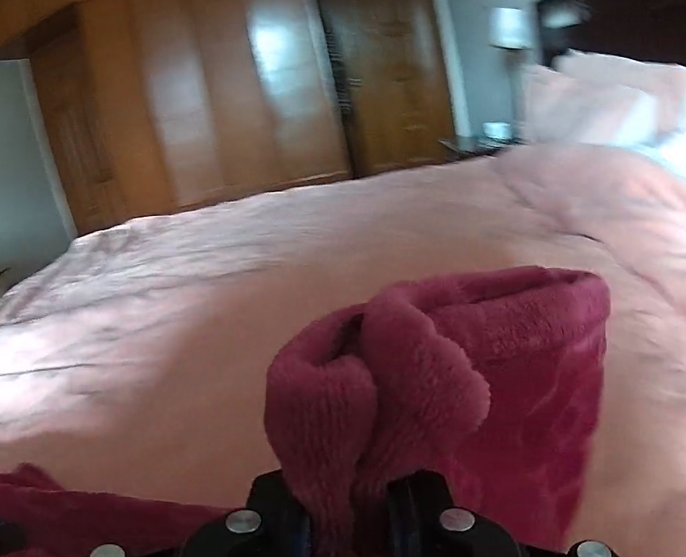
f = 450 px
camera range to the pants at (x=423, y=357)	0.09 metres
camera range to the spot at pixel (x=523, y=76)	1.26 metres
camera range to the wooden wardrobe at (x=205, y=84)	2.59 metres
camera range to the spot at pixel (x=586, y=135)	0.84 metres
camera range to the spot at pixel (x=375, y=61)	3.31 metres
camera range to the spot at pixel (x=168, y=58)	2.51 metres
